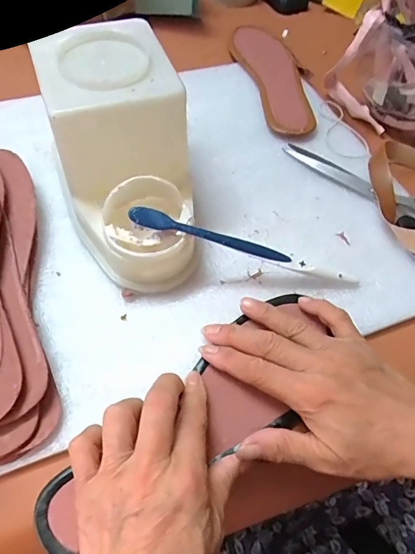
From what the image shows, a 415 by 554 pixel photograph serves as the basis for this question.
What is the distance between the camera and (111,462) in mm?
234

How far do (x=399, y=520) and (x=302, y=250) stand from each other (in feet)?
0.934

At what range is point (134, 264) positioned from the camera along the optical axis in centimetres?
31.9

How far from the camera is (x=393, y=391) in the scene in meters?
0.271

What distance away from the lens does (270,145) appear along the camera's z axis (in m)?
0.441

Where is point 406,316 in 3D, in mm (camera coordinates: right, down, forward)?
(160, 32, 345)

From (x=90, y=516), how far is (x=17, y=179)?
0.271 m

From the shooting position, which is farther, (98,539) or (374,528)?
(374,528)

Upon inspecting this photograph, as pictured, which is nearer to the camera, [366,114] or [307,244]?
[307,244]

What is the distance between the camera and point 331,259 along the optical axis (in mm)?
366

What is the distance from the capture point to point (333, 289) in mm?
348

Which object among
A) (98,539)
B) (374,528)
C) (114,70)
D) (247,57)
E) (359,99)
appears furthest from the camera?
(247,57)

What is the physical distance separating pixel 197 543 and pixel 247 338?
0.126 metres

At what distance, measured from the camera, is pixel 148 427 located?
0.787 ft

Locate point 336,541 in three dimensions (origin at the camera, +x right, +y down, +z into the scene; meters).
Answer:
(0.128, 0.263, 0.426)

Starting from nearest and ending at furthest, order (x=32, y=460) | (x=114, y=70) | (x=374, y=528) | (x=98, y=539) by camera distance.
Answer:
(x=98, y=539) → (x=32, y=460) → (x=114, y=70) → (x=374, y=528)

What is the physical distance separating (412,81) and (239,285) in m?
0.266

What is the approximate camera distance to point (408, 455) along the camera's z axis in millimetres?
249

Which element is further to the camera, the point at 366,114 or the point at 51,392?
the point at 366,114

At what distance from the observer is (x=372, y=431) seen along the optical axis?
254mm

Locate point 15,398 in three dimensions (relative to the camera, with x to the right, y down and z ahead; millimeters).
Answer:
(-119, 75, 265)

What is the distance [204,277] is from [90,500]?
18.1 cm

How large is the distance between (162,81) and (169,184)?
7.2 centimetres
